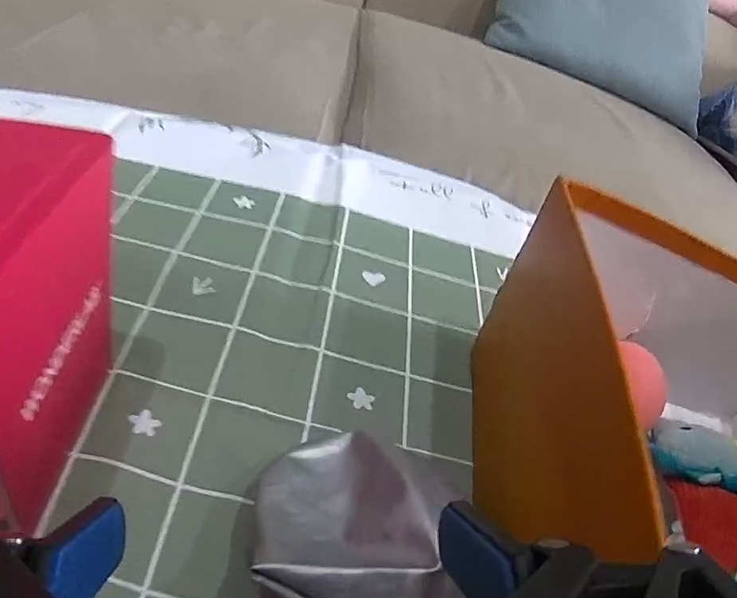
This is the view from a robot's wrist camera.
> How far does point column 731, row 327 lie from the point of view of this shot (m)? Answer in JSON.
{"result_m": 0.307}
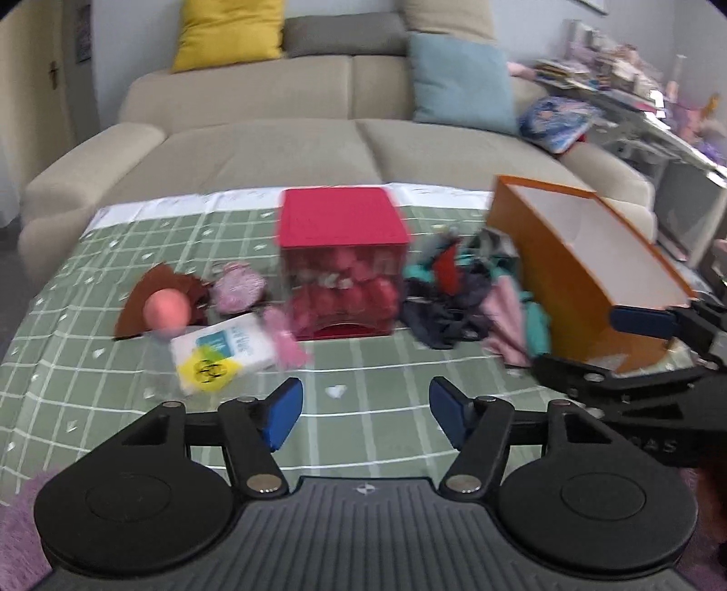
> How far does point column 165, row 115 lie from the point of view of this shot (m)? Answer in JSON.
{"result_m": 0.999}
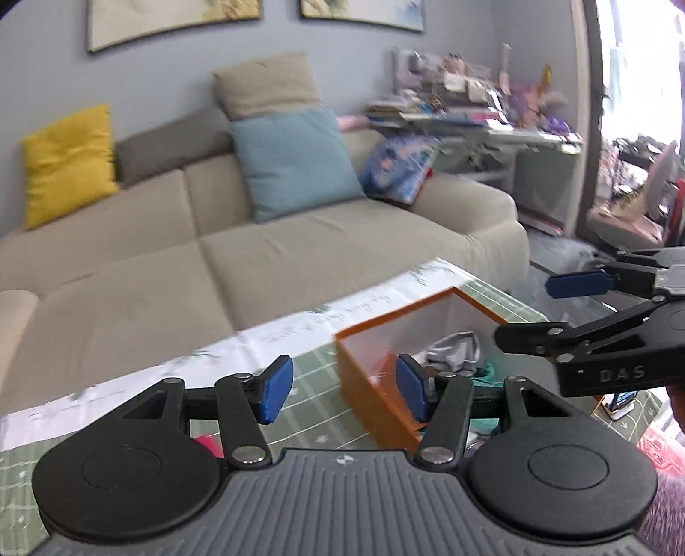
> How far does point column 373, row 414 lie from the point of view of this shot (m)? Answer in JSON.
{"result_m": 0.349}
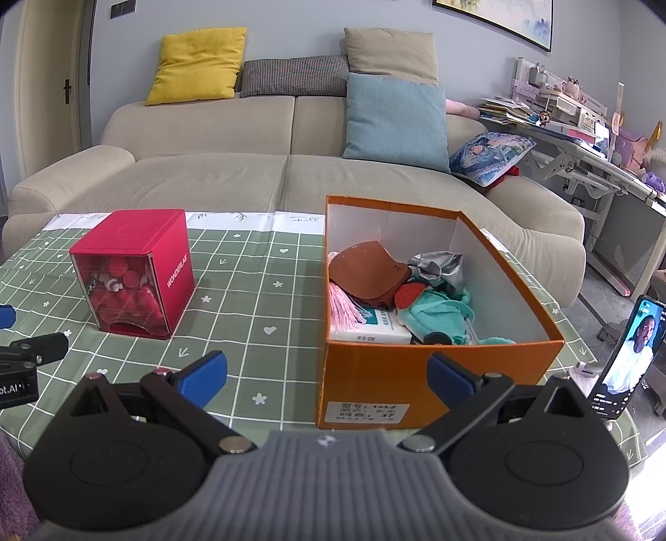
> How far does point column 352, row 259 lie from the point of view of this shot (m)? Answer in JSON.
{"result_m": 0.401}
